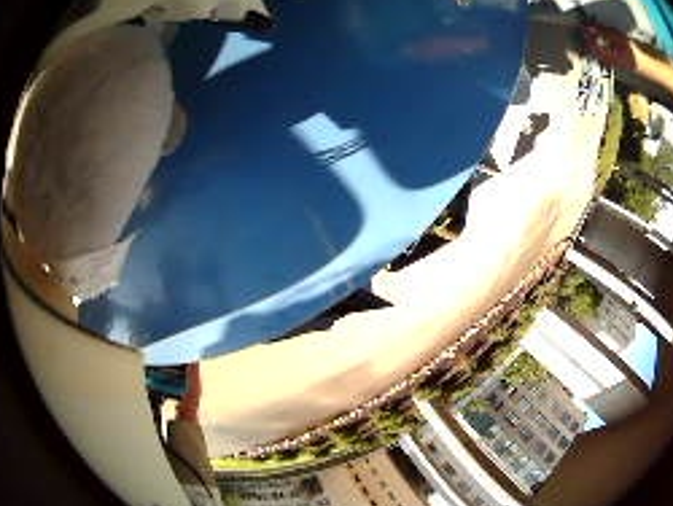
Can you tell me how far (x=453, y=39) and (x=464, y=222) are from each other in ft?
3.370

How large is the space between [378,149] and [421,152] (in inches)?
1.85

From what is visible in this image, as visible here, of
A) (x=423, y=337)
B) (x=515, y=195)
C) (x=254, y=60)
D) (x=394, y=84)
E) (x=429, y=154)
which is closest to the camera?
(x=254, y=60)

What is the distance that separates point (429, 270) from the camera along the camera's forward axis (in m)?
1.691

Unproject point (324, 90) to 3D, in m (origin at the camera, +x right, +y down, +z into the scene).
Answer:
(-0.012, -0.106, 0.109)

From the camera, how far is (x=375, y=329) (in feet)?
6.302

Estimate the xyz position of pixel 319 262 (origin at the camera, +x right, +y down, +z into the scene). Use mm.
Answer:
(-17, 9, 194)

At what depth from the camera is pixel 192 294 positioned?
0.550 feet

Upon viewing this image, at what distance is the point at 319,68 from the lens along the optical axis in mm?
99

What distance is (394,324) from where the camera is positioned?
2.008 meters

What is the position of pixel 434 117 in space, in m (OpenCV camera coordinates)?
(0.086, -0.121, 0.143)

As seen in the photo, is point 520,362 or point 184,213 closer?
point 184,213

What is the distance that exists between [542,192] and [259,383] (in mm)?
4307

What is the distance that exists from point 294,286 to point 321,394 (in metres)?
2.986

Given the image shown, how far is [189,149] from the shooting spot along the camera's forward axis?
0.105 metres

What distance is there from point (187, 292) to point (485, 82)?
0.366m

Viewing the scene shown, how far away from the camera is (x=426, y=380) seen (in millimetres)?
4256

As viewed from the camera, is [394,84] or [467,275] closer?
[394,84]

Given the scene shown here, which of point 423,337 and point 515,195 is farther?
point 423,337

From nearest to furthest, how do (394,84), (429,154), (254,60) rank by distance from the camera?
(254,60) → (394,84) → (429,154)

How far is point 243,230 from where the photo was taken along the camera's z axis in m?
0.151

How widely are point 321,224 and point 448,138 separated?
0.494 feet

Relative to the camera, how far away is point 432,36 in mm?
94
